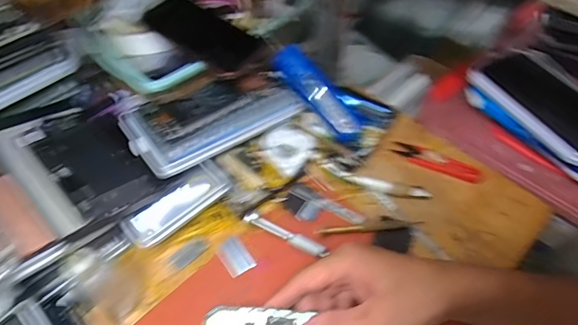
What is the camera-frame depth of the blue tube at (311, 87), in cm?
47.6
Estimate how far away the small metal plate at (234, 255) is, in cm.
38.5
